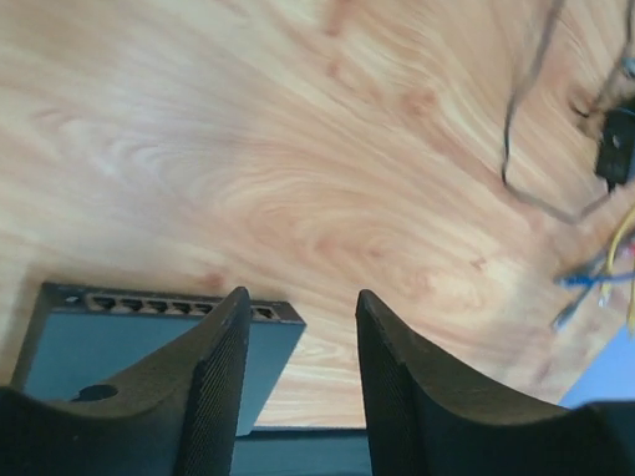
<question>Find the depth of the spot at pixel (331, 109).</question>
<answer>0.275 meters</answer>
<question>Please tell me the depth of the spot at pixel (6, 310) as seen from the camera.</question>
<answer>0.233 meters</answer>
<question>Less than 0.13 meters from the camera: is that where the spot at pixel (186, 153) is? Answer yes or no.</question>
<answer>no</answer>
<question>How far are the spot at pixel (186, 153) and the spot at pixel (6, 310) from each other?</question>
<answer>0.117 meters</answer>
